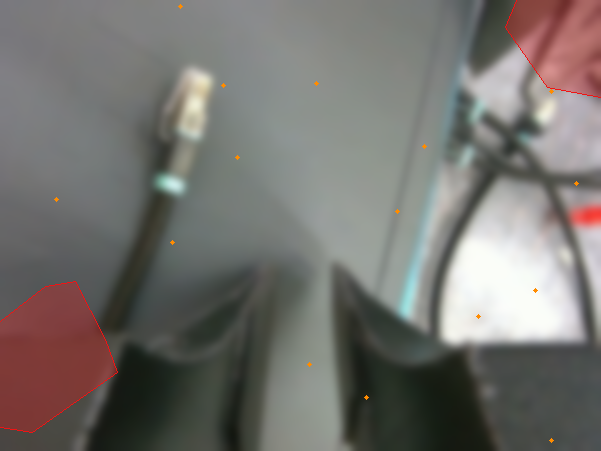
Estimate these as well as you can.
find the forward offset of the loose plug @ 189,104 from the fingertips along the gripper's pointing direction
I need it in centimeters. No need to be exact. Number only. 3
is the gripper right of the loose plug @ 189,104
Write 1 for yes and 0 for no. 1
